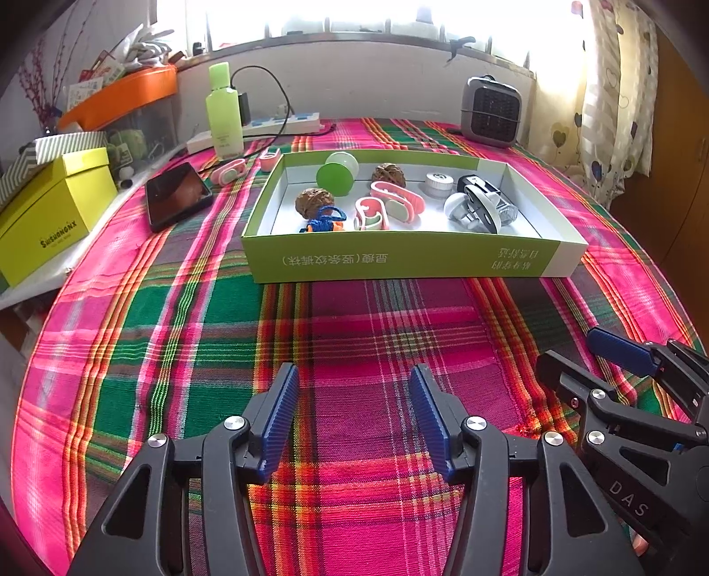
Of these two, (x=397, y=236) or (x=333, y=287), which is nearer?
(x=397, y=236)

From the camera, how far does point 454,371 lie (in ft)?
0.419

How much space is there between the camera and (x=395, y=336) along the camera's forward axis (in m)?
0.142

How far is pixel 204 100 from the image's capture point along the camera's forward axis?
44.8 centimetres

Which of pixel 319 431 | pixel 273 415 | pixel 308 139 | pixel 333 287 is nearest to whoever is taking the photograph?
pixel 273 415

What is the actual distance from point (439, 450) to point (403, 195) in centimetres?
19.7

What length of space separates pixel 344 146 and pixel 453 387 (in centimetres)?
33.9

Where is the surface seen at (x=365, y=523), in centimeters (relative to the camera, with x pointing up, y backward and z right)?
(-8.9, -8.2, 0.4)

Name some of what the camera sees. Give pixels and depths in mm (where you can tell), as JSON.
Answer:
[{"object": "cloth", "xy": [354, 332], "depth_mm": 144}, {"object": "window", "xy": [354, 17]}]

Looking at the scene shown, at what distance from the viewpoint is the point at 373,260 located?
6.05 inches

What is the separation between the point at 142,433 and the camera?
98 mm

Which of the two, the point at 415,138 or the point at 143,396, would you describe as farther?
the point at 415,138

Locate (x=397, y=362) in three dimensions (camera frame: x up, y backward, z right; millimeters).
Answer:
(-30, -132, 21)

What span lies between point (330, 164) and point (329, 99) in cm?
47.0

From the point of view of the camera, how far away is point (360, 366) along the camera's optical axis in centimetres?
13.1

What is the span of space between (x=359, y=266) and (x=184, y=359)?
0.377ft

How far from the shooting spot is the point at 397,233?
5.50 inches

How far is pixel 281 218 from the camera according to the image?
0.692 ft
